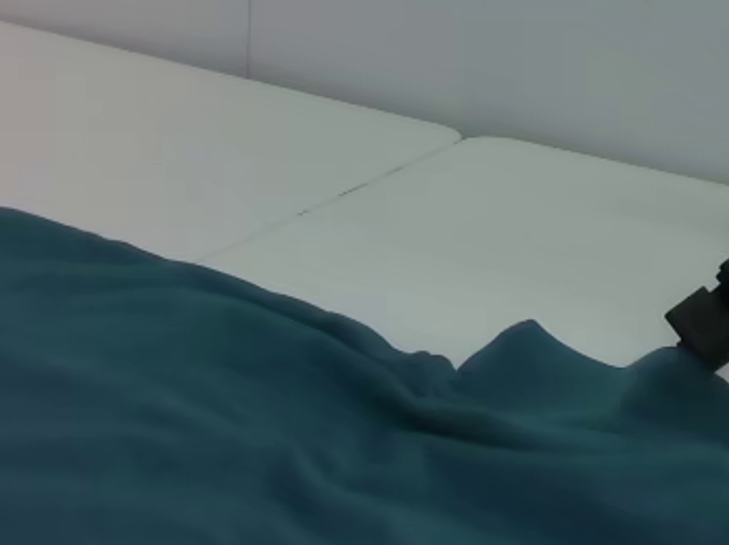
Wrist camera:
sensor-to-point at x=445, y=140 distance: 84.2 centimeters
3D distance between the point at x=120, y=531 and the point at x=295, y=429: 8.3 centimeters
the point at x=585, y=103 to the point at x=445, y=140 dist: 9.7 centimeters
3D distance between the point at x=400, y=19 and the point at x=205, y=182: 23.5 centimeters
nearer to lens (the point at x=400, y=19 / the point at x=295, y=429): the point at x=295, y=429
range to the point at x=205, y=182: 72.3 centimeters
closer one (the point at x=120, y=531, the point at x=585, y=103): the point at x=120, y=531
